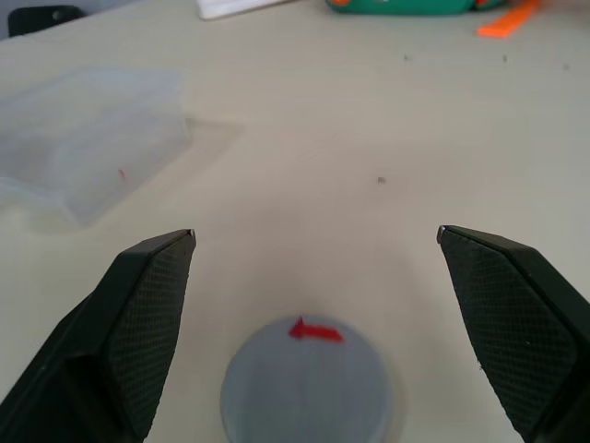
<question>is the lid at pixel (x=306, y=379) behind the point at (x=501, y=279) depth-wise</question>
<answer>yes</answer>
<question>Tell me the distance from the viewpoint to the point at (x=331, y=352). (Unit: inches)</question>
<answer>about 5 in</answer>
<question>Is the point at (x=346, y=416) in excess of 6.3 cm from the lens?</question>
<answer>yes</answer>
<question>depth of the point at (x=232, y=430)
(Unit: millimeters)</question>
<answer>about 104 mm</answer>
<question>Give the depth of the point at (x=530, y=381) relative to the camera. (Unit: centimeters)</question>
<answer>about 7 cm</answer>
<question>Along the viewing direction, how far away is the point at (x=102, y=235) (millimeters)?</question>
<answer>about 191 mm</answer>
